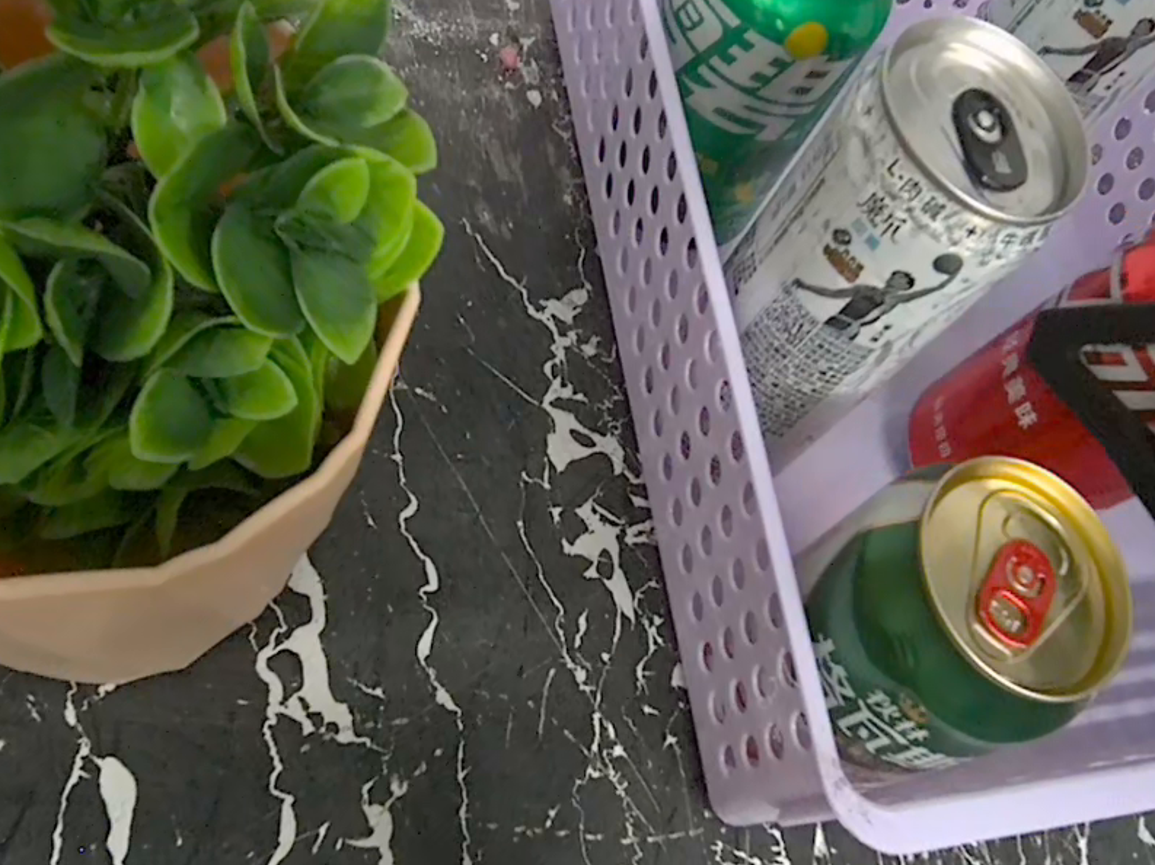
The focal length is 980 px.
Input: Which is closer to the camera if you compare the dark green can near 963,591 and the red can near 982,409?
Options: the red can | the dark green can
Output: the dark green can
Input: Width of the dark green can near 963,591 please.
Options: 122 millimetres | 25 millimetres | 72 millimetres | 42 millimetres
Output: 72 millimetres
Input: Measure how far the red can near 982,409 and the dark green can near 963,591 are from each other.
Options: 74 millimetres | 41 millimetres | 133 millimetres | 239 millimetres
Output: 133 millimetres
